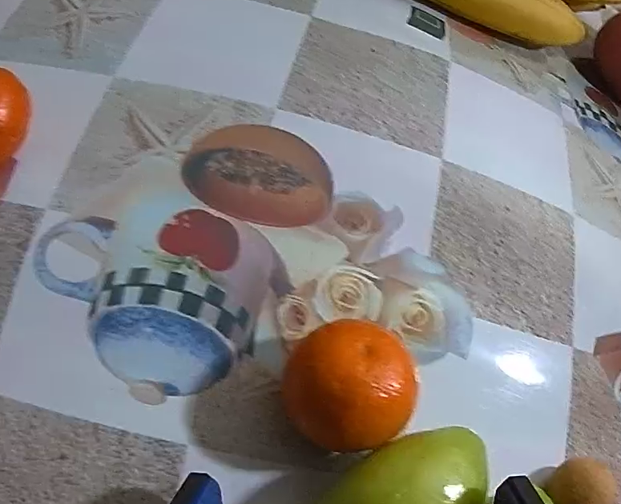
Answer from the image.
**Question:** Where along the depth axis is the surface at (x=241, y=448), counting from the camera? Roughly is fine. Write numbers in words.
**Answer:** thirteen centimetres

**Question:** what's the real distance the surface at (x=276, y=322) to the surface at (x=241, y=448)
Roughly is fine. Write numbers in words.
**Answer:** four centimetres

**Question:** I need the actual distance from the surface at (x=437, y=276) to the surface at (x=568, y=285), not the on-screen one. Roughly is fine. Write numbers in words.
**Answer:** six centimetres

